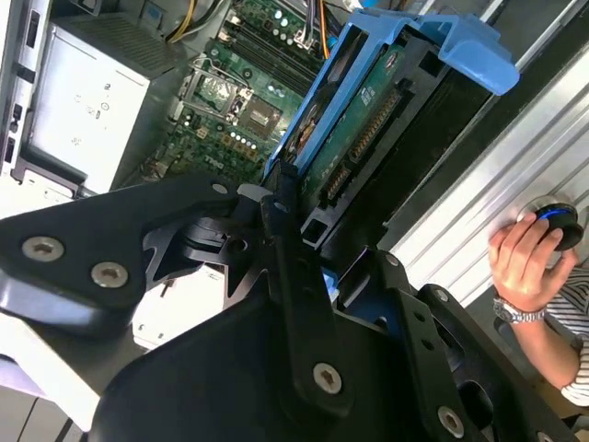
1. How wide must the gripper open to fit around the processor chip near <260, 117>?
About 41 mm.
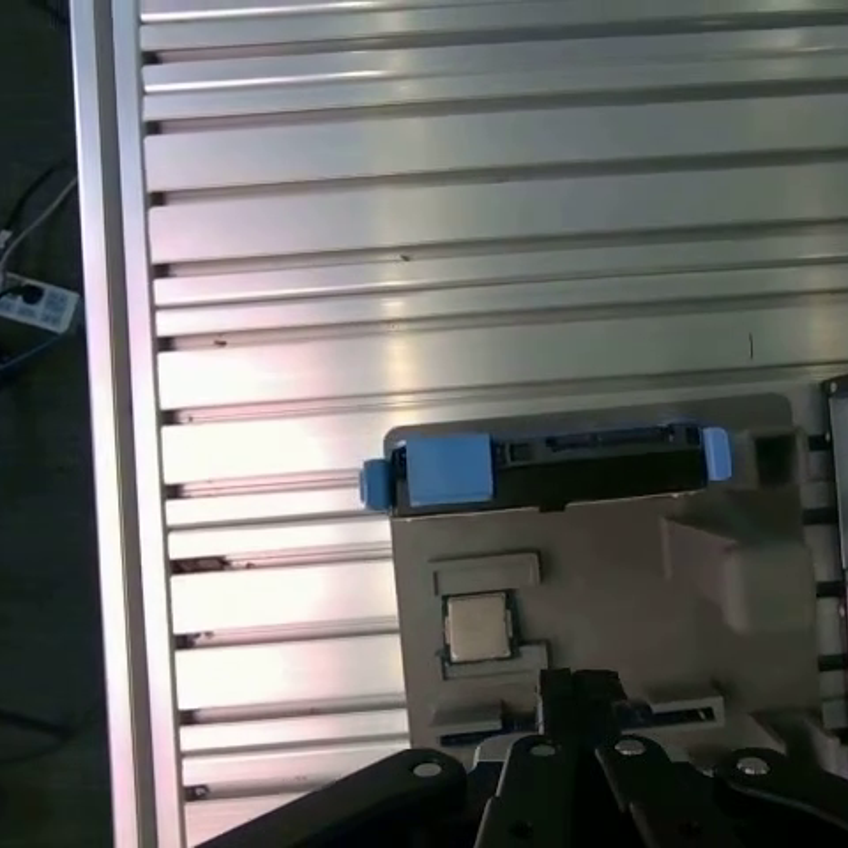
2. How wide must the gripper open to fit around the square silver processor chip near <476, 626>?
About 33 mm.
